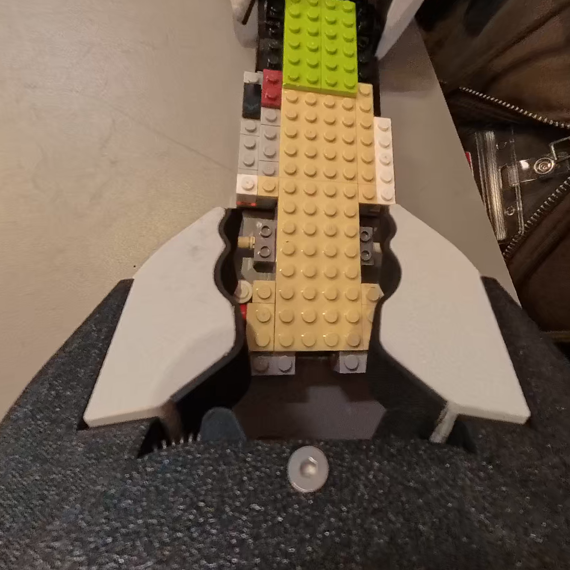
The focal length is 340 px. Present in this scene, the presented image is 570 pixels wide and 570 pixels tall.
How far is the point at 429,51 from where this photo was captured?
182 millimetres

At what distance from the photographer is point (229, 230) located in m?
0.116

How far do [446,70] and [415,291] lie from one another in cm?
16.5

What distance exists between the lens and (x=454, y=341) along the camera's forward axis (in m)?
0.073

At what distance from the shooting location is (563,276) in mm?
154

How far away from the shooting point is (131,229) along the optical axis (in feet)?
0.461

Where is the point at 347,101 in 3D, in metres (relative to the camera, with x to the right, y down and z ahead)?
(0.027, -0.077, 0.133)

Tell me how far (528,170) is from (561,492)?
0.501ft

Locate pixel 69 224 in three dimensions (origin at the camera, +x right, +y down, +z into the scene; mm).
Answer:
(-82, -25, 137)

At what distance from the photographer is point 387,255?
0.321ft

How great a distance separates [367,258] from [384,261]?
0.037 m

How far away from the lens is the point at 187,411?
0.071m

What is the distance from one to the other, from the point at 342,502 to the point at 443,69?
0.216 m

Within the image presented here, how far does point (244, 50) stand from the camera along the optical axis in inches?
6.05

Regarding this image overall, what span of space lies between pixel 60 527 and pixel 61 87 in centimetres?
15.7

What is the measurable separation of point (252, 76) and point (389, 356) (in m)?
0.127

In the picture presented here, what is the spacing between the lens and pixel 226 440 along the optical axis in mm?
62

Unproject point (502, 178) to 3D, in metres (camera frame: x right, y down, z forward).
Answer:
(0.113, -0.055, 0.163)
